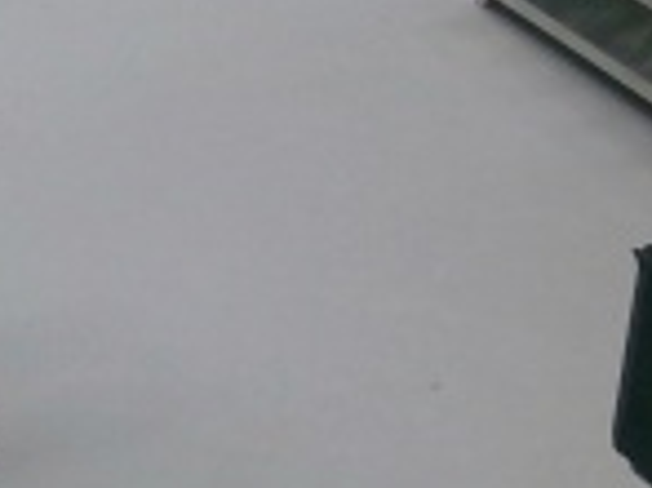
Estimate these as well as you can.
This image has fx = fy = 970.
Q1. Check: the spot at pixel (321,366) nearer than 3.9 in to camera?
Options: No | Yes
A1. No

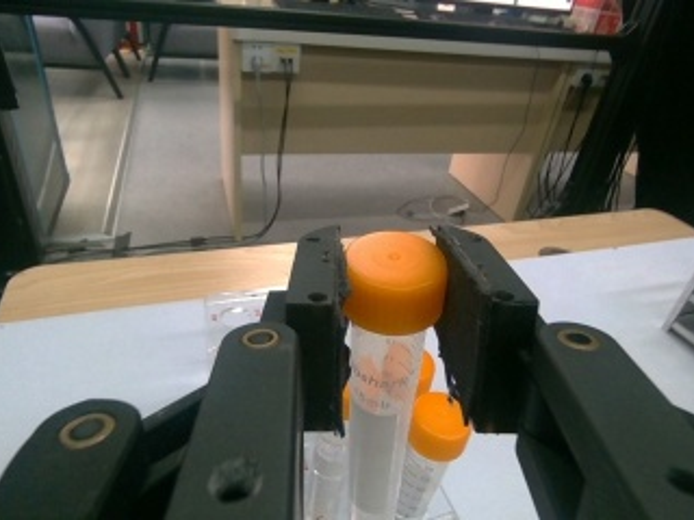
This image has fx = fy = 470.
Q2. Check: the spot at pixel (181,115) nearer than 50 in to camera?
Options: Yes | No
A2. No

